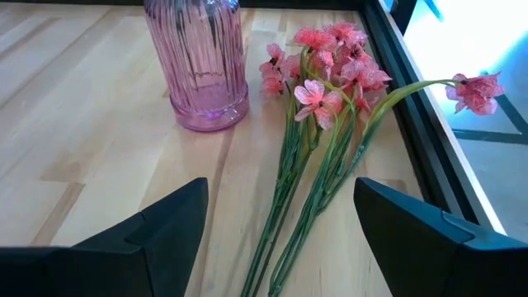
Distance from the fingertips to the vase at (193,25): 4.6 inches.
